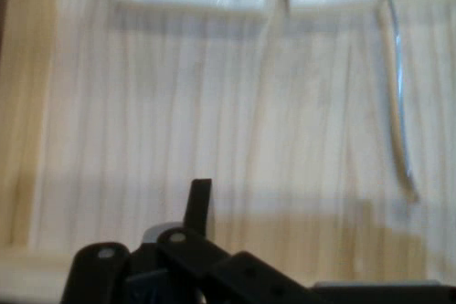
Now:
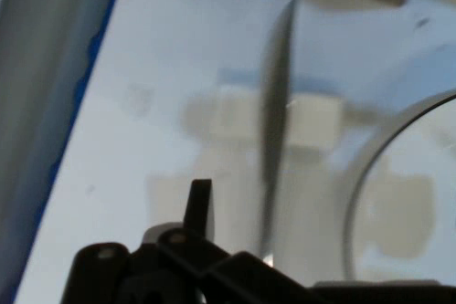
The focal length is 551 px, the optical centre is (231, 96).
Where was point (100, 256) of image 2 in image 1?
on the gripper
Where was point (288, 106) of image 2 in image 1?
out of view
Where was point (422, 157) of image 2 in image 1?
out of view
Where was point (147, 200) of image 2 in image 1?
out of view
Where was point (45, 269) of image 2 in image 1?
out of view
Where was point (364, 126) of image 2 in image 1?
out of view
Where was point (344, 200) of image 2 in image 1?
out of view
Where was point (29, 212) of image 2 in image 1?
out of view
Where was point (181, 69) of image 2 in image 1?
out of view
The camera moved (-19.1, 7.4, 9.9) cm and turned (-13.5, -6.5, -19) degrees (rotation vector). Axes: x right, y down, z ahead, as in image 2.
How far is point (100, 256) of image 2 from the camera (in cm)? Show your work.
In image 1: it moves with the camera, so can't triangulate
Depth: about 12.0 cm
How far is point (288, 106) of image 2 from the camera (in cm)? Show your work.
In image 1: out of view, so can't triangulate
Depth: about 31.9 cm
